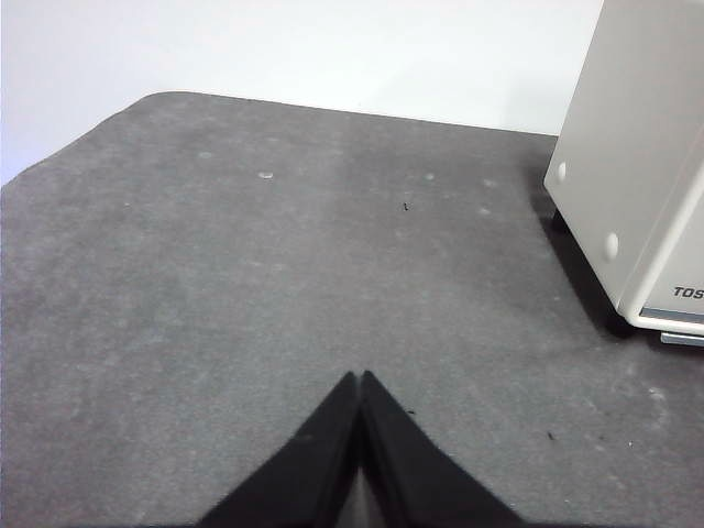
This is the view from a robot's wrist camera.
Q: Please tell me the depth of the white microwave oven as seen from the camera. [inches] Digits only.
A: 12.8
